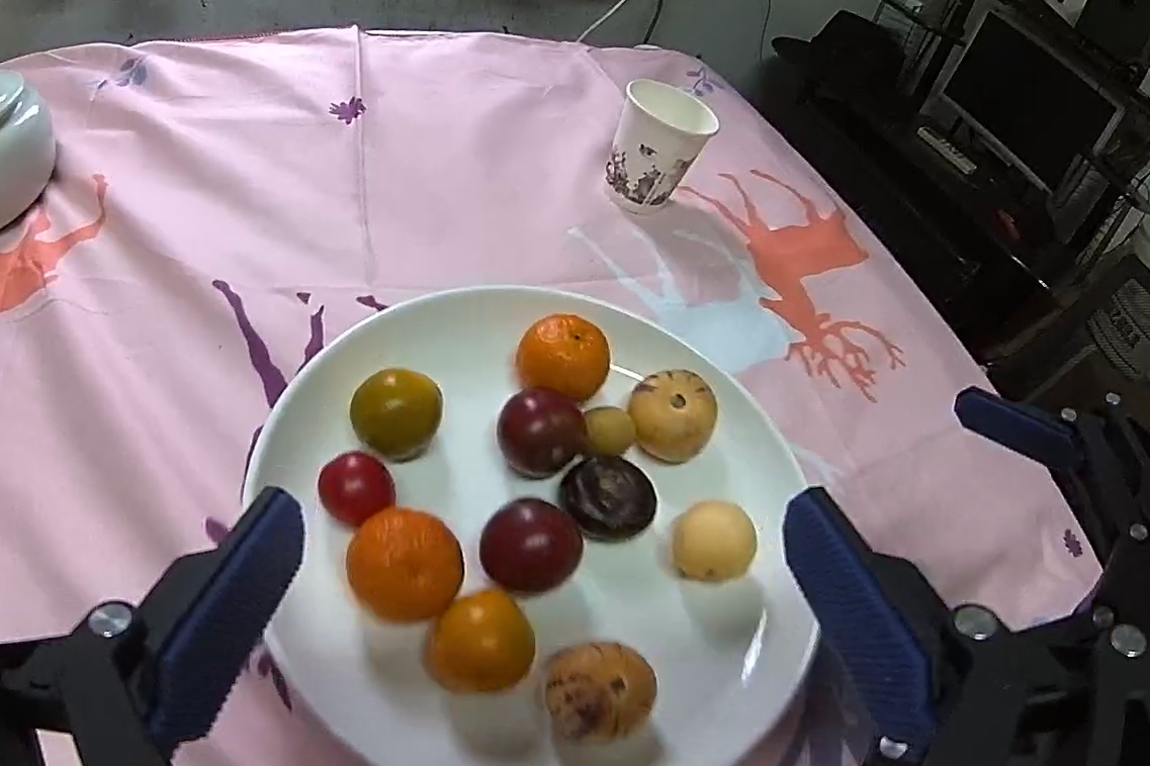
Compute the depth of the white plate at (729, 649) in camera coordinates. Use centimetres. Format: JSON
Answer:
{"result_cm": 24.2}
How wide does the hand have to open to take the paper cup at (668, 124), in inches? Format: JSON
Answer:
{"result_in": 2.3}
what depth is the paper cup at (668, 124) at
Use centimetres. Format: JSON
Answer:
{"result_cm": 40.3}
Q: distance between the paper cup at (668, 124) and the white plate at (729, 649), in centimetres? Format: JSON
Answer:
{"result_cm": 32.4}
